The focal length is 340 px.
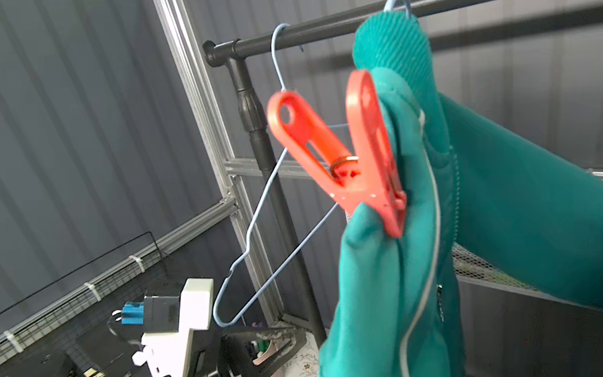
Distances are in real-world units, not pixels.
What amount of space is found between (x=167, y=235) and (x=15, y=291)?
0.848ft

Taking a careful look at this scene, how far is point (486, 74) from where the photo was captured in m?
0.462

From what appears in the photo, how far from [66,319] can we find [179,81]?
0.493 metres

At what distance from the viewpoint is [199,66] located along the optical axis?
0.822 meters

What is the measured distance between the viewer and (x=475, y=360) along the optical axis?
0.680m

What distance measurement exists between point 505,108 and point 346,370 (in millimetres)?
503

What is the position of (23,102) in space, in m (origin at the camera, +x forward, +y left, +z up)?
(0.626, 0.442, 0.127)

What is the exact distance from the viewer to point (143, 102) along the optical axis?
2.513 ft

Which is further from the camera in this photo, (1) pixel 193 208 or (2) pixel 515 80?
(1) pixel 193 208

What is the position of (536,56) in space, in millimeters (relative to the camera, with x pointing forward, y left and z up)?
(417, -308, 161)

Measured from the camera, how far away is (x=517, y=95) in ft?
1.465

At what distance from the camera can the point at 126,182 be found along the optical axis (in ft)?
2.462

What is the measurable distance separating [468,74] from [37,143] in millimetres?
705

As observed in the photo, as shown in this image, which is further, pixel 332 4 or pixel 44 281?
pixel 44 281

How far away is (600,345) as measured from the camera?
0.500 meters

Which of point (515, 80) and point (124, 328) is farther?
point (515, 80)

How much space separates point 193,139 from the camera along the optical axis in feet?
2.810
